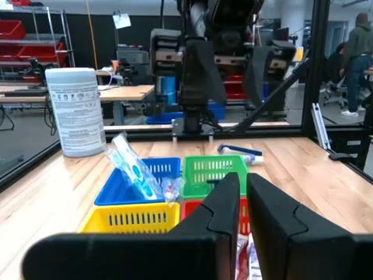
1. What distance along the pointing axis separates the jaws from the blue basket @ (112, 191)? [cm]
23.4 centimeters
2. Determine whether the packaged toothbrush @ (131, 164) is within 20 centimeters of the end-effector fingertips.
no
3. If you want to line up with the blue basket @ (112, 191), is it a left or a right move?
left
